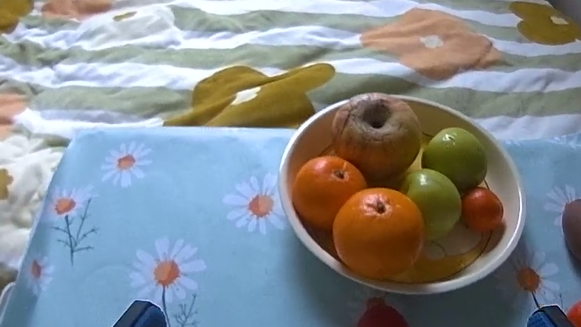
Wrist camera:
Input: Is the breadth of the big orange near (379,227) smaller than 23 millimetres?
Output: no
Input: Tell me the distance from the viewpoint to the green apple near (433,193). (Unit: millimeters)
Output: 301 millimetres
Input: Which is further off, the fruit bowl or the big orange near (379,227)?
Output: the fruit bowl
